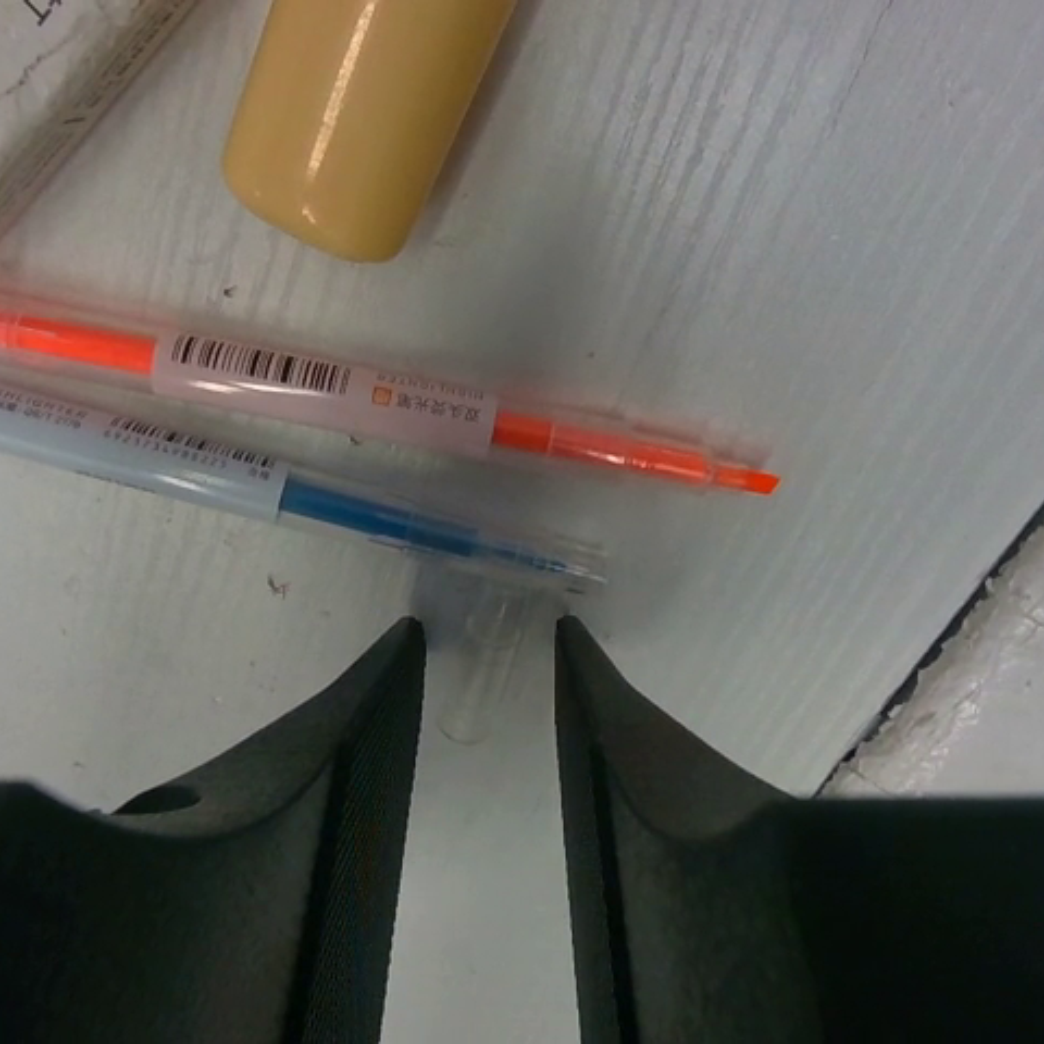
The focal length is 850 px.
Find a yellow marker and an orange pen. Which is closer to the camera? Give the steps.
Yellow marker: pixel (364, 85), depth ≈ 9.1 cm
Orange pen: pixel (272, 381), depth ≈ 11.8 cm
Depths: 9.1 < 11.8
Closer to the camera: yellow marker
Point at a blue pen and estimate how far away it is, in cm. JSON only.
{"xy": [11, 418], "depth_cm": 12.2}
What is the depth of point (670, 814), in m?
0.069
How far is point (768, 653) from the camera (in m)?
0.153
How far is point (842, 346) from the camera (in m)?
0.124
